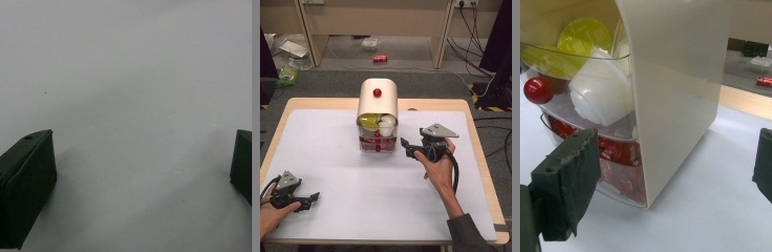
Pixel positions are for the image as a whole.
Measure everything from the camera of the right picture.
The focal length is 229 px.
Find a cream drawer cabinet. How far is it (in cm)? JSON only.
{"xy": [672, 79], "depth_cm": 16.0}
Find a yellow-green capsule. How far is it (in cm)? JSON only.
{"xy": [583, 32], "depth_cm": 20.9}
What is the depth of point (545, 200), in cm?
6.6
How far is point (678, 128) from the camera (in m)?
0.201
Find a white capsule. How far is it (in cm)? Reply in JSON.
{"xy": [603, 97], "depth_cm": 14.3}
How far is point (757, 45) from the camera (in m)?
2.030
